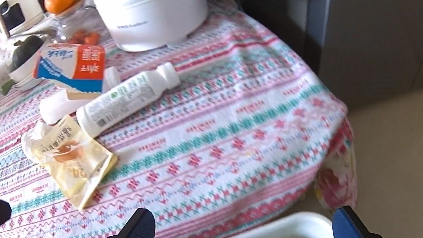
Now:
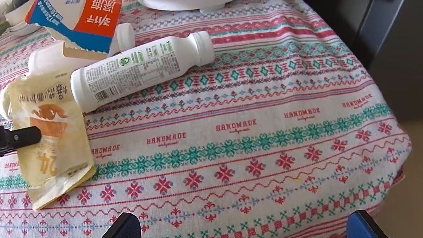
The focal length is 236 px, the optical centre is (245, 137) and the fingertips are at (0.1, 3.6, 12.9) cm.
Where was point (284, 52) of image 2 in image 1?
[234, 64]
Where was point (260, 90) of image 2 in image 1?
[216, 97]
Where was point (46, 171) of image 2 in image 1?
[79, 176]
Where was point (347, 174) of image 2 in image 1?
[287, 143]
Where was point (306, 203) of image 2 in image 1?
[254, 169]
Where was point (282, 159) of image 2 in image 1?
[236, 142]
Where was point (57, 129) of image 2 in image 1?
[75, 153]
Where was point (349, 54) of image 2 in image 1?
[290, 52]
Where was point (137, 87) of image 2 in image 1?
[126, 113]
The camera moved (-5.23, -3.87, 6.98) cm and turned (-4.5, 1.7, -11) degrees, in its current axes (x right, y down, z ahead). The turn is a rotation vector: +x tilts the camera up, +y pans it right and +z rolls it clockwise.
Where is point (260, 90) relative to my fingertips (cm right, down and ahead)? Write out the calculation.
Same point in image 1: (216, 97)
Lens distortion: small
Corrected for the turn = (216, 97) rotated by (4.5, -1.7, 11) degrees = (218, 72)
Parallax in x = 218 − 260 = -42 px
Pixels from centre = 218 − 245 = -27 px
Depth = (focal length × move right − pixels from centre × move ahead) ÷ parallax = (236 × (-5.23) − (-27) × 6.98) ÷ (-42) = (-1234.28 − (-188.46)) ÷ (-42) = -1045.82 ÷ (-42) = 24.9 cm
Right of the camera = (x − centre x) × depth ÷ focal length = (260 − 245) × 24.9 ÷ 236 = 1.6 cm
Down from the camera = (y − centre y) × depth ÷ focal length = (90 − 137) × 24.9 ÷ 236 = -5.0 cm
Offset = (right, down, depth) − fingertips = (1.6, -5.0, 24.9) − (0.1, 3.6, 12.9) = (1.5, -8.6, 12.0) cm
Between the fingers? no
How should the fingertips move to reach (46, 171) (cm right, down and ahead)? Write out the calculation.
Same point in image 1: (79, 176)
Lens distortion: too large to triangulate
Depth ≈ 17.4 cm
Right of the camera ≈ -20.3 cm
Down from the camera ≈ 3.4 cm
Offset = (right, down, depth) − fingertips = (-20.3, 3.4, 17.4) − (0.1, 3.6, 12.9) = (-20.4, -0.2, 4.5) cm
Between the fingers? no
